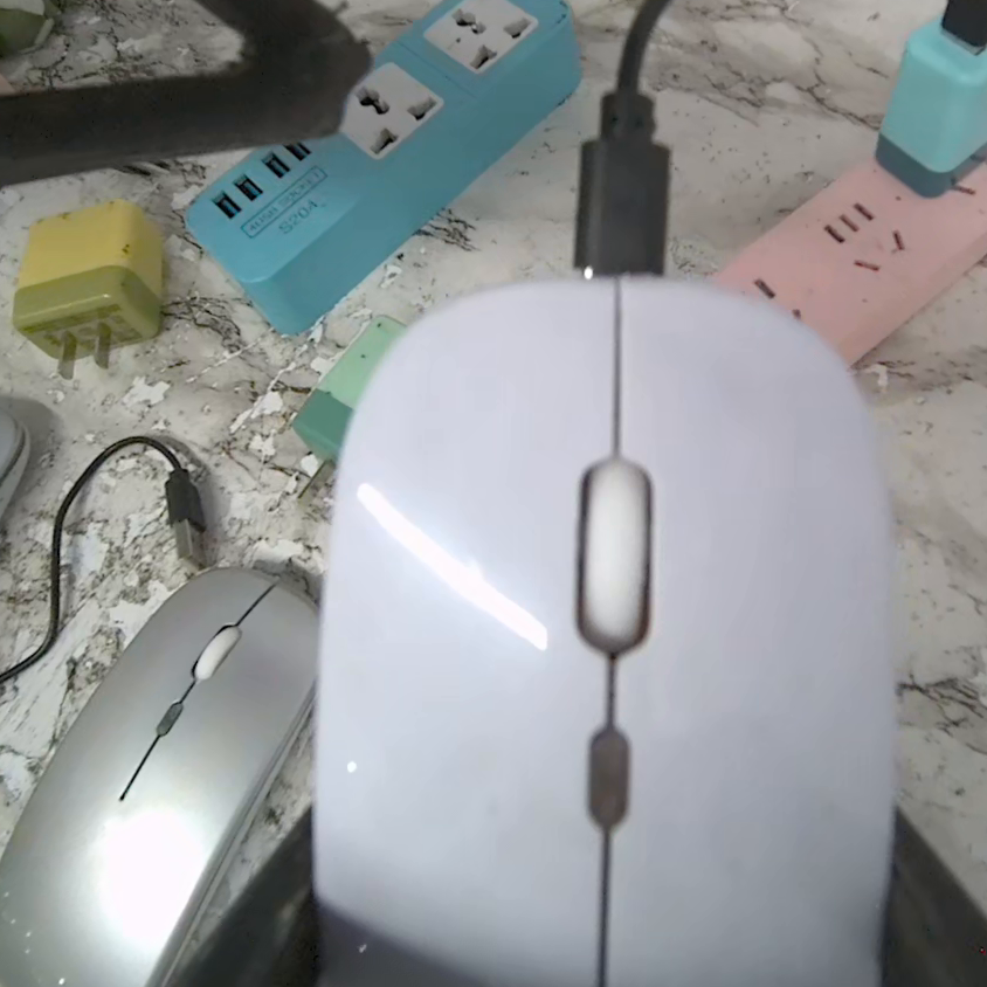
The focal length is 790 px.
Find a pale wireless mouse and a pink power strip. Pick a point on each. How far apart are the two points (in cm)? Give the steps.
Pale wireless mouse: at (607, 692), depth ≈ 6.8 cm
Pink power strip: at (871, 244), depth ≈ 24.4 cm
Offset across the image ≈ 11.2 cm
Depth offset = 24.4 − 6.8 = 17.6 cm
Total distance = √(offset across the image² + depth offset²) = √(11.2² + 17.6²) = 20.9 cm
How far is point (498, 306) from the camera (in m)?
0.078
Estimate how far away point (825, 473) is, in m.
0.072
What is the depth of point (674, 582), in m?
0.069
